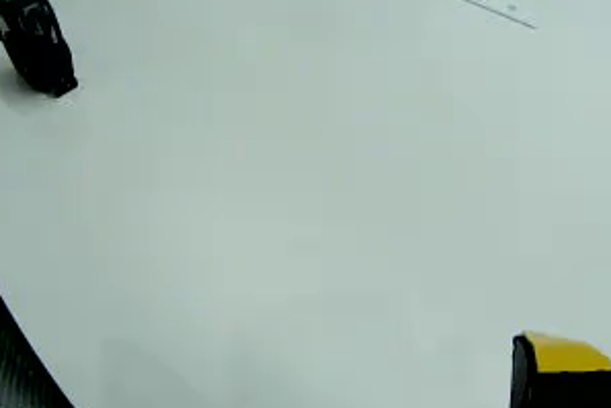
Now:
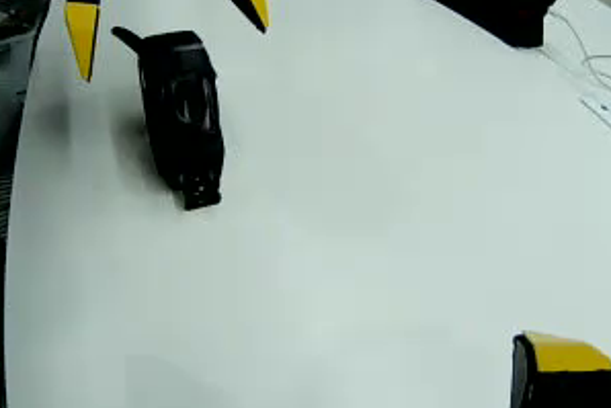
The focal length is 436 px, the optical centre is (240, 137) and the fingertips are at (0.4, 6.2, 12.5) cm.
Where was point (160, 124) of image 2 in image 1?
[22, 48]
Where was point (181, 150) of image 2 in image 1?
[41, 57]
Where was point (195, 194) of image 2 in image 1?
[59, 85]
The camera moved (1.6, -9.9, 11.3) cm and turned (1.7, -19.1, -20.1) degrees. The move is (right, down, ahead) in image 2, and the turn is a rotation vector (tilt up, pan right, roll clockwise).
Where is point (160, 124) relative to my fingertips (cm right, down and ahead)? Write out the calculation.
Same point in image 1: (22, 48)
Lens distortion: too large to triangulate
Estimated depth ≈ 26.9 cm
Right of the camera = (x − centre x) × depth ÷ focal length = (160 − 240) × 26.9 ÷ 436 = -4.9 cm
Down from the camera = (y − centre y) × depth ÷ focal length = (124 − 137) × 26.9 ÷ 436 = -0.8 cm
From the fingertips = (right, down, depth) − fingertips = (-4.9, -0.8, 26.9) − (0.4, 6.2, 12.5) = (-5.3, -7.0, 14.4) cm
Is that point where the fingertips would close? no
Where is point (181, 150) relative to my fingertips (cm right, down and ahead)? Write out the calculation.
Same point in image 1: (41, 57)
Lens distortion: too large to triangulate
Estimated depth ≈ 26.8 cm
Right of the camera = (x − centre x) × depth ÷ focal length = (181 − 240) × 26.8 ÷ 436 = -3.6 cm
Down from the camera = (y − centre y) × depth ÷ focal length = (150 − 137) × 26.8 ÷ 436 = 0.8 cm
From the fingertips = (right, down, depth) − fingertips = (-3.6, 0.8, 26.8) − (0.4, 6.2, 12.5) = (-4.0, -5.4, 14.3) cm
Is that point where the fingertips would close? no
